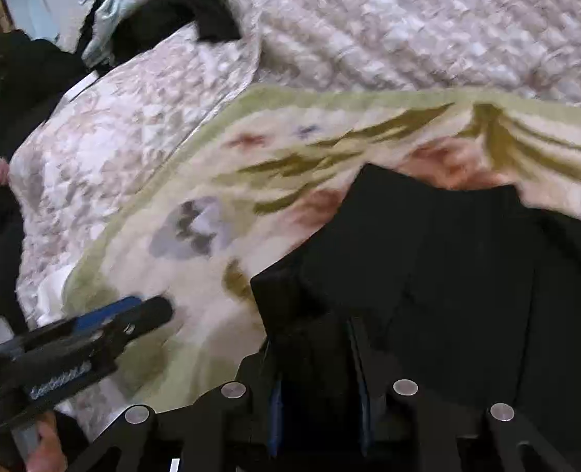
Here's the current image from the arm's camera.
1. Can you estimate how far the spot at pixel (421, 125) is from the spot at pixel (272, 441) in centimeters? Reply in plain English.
Close to 34.8 centimetres.
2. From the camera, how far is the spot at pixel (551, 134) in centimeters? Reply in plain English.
It's about 25.2 centimetres away.
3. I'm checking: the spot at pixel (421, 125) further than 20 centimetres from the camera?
Yes
